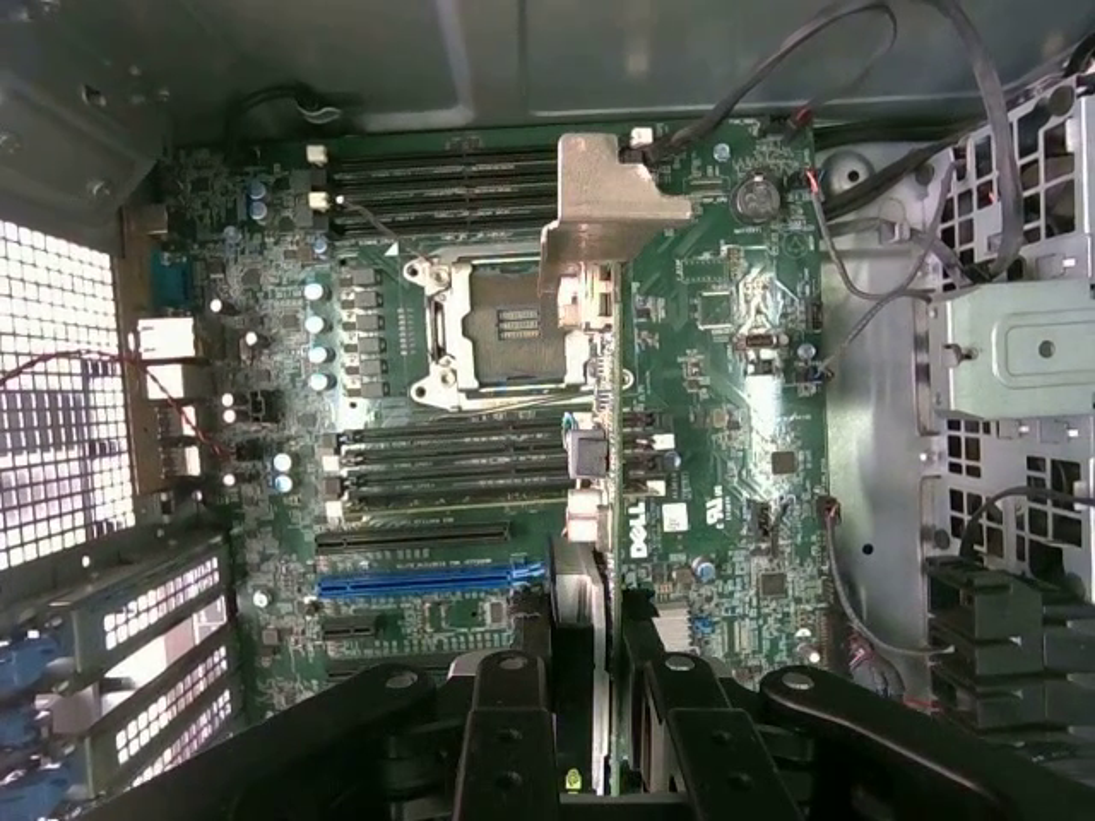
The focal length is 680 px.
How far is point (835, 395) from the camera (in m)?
0.332
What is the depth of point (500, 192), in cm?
30.9
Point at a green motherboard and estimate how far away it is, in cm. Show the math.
Location: (389, 534)
Edge pixels: (215, 435), (821, 387)
Apparent span = sqrt((821 - 215)^2 + (435 - 387)^2) = 608 px
Physical span ≈ 28.4 cm
Distance = focal length * physical span / apparent span = 680 * 28.4 / 608 = 31.8 cm
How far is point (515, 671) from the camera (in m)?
0.109
